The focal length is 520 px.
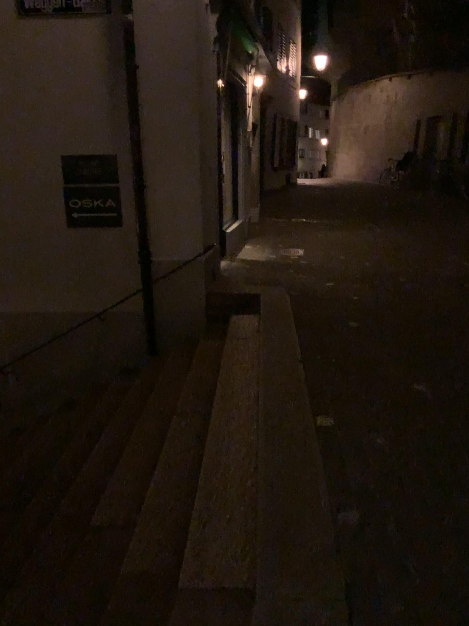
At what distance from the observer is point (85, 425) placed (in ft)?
15.1

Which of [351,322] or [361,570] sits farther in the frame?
[351,322]

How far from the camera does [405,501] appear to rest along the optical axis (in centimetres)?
211

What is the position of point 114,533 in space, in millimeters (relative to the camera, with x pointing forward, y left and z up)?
(2668, 614, -1172)

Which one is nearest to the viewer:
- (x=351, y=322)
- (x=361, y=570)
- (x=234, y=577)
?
(x=361, y=570)

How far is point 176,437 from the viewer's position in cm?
322

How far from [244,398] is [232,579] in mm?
1492

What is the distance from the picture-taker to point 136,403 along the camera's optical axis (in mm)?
4355

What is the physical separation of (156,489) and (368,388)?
138 cm

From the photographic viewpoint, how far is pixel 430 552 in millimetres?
1831

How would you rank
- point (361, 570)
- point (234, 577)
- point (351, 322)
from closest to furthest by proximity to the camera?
point (361, 570) < point (234, 577) < point (351, 322)

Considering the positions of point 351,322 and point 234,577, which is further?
point 351,322

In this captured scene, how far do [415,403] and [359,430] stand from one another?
20.3 inches

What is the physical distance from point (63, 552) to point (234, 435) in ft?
3.55

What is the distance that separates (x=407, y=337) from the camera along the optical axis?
13.3 ft

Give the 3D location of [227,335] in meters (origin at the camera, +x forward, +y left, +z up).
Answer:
(4.91, 0.06, -0.27)

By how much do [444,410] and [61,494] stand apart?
8.30ft

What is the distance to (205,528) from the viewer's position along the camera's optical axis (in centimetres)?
221

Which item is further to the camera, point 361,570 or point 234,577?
point 234,577

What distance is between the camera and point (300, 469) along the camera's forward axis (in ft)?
7.53

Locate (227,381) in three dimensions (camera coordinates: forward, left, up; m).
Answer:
(3.77, 0.05, -0.55)

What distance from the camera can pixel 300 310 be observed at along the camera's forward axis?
15.4 feet

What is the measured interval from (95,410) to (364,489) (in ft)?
10.6
